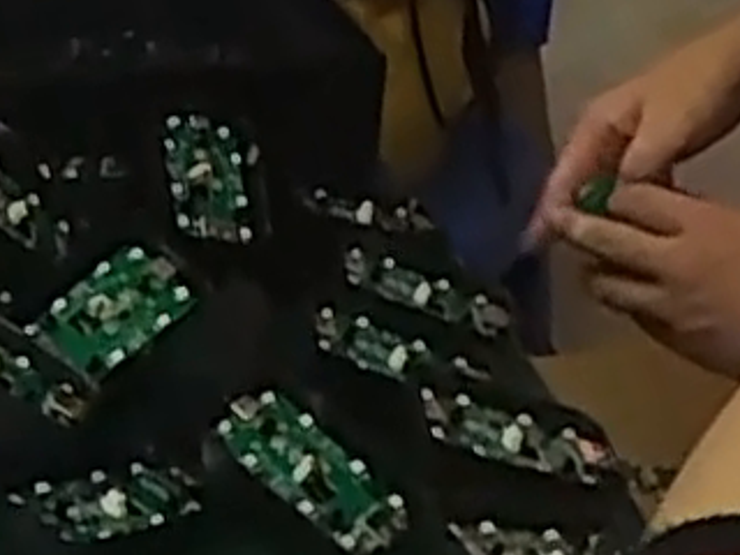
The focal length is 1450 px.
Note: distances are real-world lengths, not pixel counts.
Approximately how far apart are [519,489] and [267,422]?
7.8 cm

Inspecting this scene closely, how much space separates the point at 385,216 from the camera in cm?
58.4

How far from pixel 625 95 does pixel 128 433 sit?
46.7cm

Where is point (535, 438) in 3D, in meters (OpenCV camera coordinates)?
(0.051, 0.050, 0.468)

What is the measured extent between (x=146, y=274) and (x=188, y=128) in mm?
82

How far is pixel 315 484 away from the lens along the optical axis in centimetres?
43.9

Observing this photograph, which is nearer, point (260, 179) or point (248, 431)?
point (248, 431)

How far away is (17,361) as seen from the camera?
17.14 inches

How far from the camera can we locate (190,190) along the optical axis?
0.528 meters

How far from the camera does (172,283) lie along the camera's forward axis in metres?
0.486

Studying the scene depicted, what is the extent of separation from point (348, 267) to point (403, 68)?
637mm

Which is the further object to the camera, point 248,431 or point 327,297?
point 327,297

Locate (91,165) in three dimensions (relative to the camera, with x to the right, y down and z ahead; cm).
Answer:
(-10.7, -4.3, 55.0)

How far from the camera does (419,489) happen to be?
1.462 feet

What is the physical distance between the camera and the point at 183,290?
1.591ft

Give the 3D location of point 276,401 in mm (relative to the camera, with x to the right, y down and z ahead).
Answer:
(-30, 39, 456)

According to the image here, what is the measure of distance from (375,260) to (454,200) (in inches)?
30.86

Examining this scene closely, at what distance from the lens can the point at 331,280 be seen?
20.54 inches

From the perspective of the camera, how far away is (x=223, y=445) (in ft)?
1.436

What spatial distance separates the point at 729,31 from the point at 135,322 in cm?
48.2
